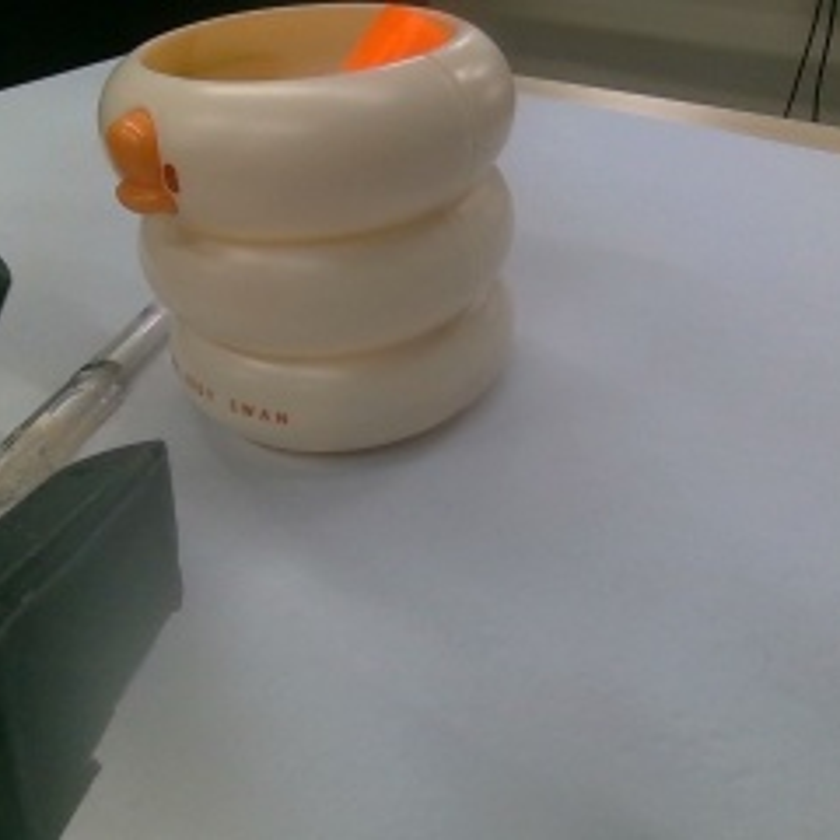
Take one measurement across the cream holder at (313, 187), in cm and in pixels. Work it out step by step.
Actual size ≈ 9.2 cm
Edge pixels: (141, 227), (509, 227)
Size in pixels = 509 - 141 = 368 px
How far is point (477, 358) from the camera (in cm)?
21.2
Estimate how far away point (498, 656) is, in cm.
16.1
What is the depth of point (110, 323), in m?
0.274
